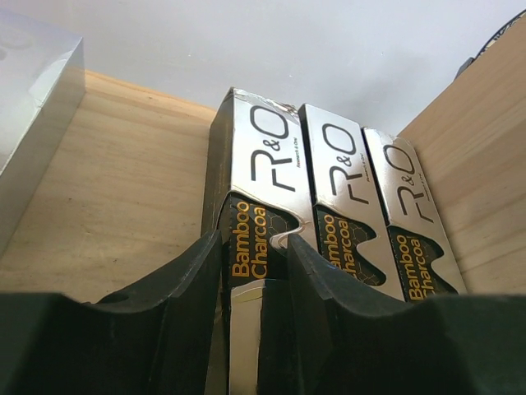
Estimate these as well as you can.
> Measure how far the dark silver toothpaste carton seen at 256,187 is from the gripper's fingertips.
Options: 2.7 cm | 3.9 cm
2.7 cm
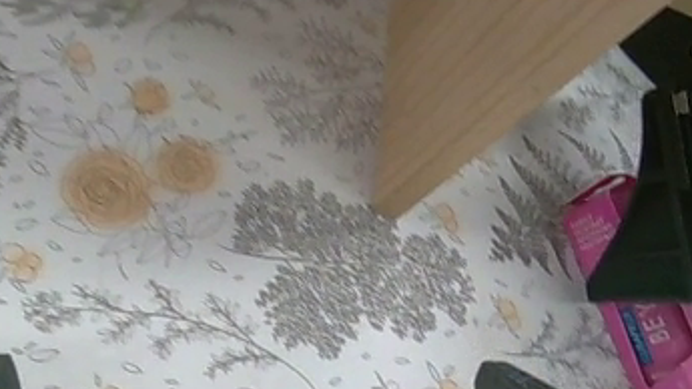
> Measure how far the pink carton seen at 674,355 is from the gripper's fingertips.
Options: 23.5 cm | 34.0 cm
34.0 cm
